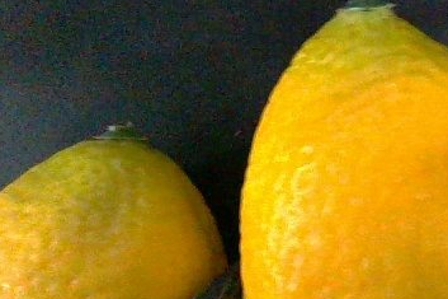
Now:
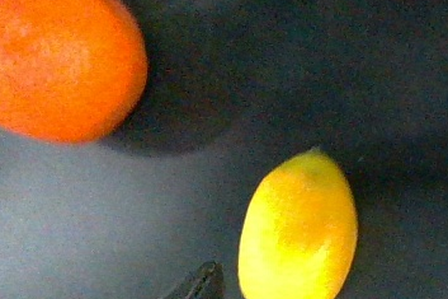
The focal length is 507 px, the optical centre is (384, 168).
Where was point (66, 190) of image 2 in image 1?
out of view
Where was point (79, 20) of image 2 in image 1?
out of view
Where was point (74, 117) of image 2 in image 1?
out of view
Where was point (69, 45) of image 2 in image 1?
out of view
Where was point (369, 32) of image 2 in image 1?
out of view
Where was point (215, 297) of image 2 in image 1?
on the gripper
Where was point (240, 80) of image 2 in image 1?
out of view
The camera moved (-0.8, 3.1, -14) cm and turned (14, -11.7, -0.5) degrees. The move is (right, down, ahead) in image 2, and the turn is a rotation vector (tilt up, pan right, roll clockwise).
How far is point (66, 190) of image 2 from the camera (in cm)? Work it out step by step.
In image 1: out of view, so can't triangulate
Estimated depth ≈ 31.1 cm
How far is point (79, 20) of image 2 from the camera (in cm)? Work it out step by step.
In image 1: out of view, so can't triangulate
Estimated depth ≈ 25.2 cm
